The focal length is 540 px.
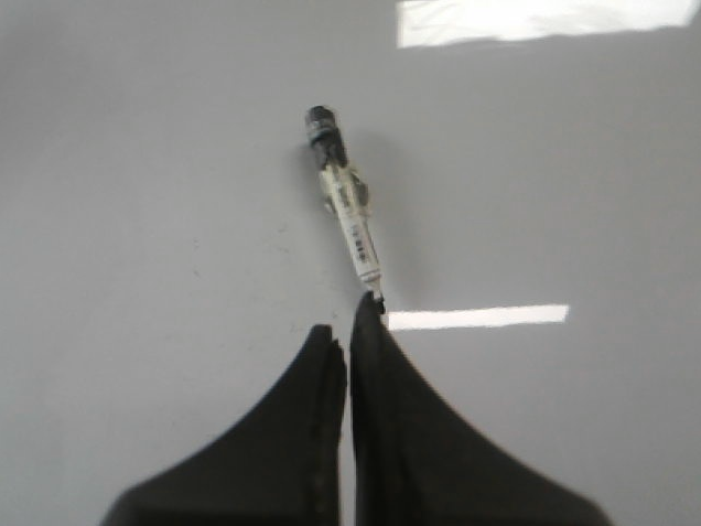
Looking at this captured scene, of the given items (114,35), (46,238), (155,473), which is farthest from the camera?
(114,35)

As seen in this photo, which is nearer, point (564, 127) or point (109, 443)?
point (109, 443)

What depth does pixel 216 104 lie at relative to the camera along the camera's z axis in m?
0.371

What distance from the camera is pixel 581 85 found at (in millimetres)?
371

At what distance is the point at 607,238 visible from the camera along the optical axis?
0.353 metres

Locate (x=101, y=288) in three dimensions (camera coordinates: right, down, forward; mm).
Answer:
(-160, 16, 351)

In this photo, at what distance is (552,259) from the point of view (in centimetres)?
35.1

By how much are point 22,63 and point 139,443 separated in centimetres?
27.3

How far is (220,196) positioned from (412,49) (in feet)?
0.557

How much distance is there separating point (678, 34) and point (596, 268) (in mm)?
182

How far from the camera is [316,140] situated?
13.30 inches

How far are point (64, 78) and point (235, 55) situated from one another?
0.391ft

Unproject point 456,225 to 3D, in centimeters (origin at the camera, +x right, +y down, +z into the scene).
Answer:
(7.0, -2.5, 35.6)

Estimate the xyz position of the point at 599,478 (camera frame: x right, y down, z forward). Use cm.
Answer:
(14.7, 12.7, 32.9)

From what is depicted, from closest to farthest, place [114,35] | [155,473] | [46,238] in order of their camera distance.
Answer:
[155,473], [46,238], [114,35]

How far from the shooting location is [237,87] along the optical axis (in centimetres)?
37.3

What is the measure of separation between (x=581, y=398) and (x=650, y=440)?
0.151 ft

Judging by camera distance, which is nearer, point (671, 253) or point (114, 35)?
point (671, 253)

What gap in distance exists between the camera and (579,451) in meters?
0.331

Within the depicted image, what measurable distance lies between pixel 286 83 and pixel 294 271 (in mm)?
134

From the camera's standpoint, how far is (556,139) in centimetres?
36.5

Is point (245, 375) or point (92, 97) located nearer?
point (245, 375)

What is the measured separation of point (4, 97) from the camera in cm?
37.3
